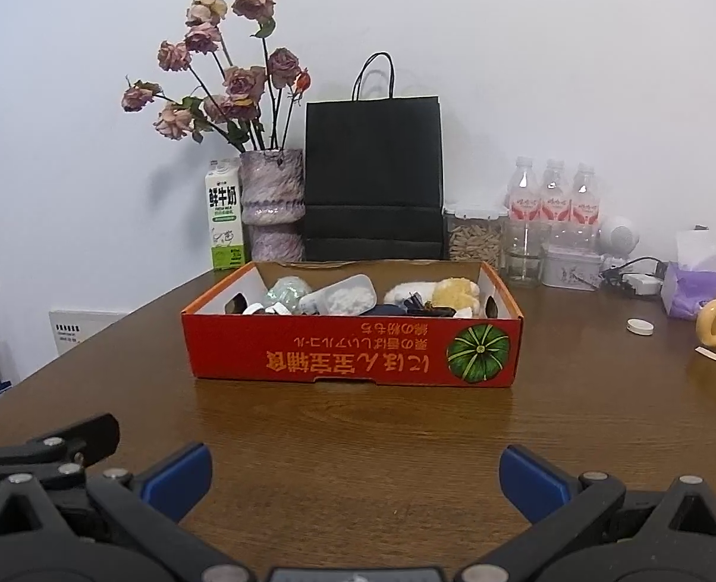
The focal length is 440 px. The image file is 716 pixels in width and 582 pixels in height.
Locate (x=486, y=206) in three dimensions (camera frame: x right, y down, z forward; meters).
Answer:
(0.251, -0.171, 0.839)

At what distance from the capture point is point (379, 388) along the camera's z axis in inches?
16.29

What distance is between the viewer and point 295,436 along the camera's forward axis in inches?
13.54

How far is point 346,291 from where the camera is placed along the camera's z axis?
509 millimetres

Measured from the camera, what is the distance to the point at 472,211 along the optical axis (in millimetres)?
765

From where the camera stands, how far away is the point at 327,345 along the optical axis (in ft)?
1.345

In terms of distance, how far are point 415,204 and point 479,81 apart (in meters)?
0.302

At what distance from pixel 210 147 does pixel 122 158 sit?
0.952 ft

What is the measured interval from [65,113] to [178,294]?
0.823m

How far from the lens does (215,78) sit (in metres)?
0.910

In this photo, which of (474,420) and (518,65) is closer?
(474,420)

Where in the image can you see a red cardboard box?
(352, 350)

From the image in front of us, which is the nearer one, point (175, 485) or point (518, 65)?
point (175, 485)

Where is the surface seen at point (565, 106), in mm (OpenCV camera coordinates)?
(412, -382, 768)

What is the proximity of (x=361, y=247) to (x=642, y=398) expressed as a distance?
56.9cm

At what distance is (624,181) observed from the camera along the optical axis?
775 millimetres

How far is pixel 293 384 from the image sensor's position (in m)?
0.425

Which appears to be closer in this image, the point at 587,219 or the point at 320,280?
the point at 320,280
